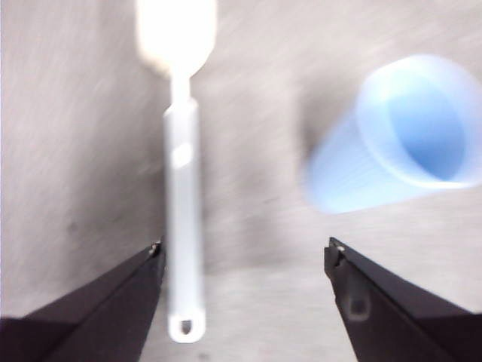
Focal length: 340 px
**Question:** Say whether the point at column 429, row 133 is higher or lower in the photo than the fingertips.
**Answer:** Higher.

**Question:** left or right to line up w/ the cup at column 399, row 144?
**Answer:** Right.

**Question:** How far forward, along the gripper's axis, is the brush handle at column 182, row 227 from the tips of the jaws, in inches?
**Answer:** Roughly 3.7 inches.

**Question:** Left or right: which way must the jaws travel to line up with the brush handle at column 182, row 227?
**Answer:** Left.

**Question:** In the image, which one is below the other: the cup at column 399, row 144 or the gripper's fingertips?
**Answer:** The gripper's fingertips.

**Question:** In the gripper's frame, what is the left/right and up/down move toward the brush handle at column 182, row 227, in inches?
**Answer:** Left: 1.7 inches and down: 1.6 inches.

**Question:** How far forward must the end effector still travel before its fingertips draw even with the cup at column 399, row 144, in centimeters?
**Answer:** Roughly 14.3 centimeters.

